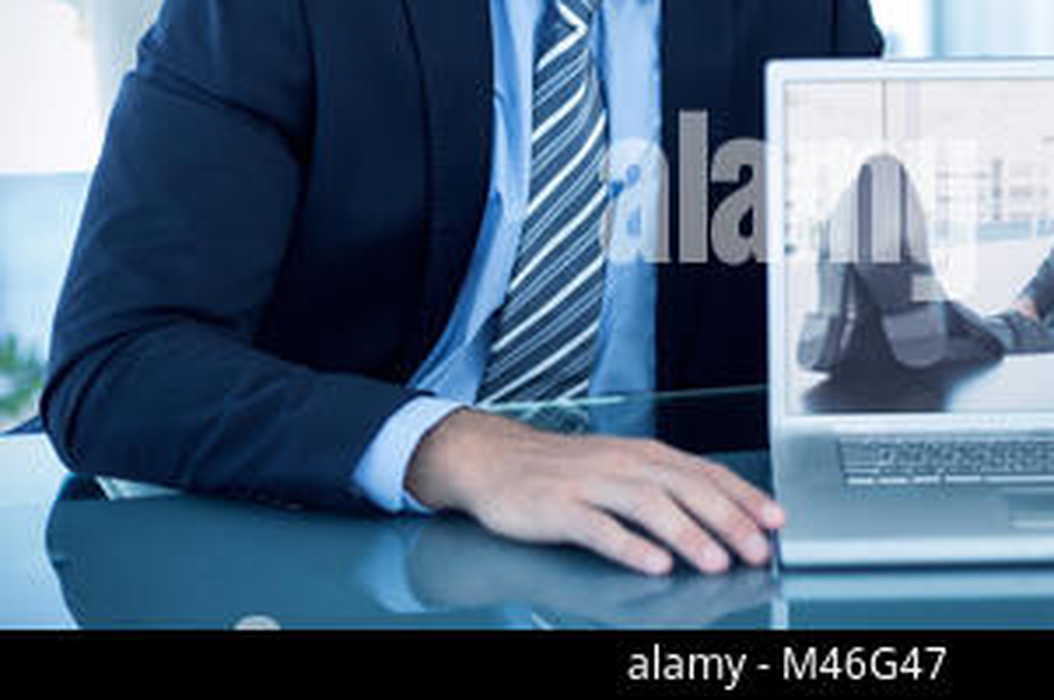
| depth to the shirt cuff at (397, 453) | 1.4 m |
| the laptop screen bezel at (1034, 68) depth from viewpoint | 1.5 m |
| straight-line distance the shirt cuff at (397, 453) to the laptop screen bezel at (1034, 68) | 0.5 m |
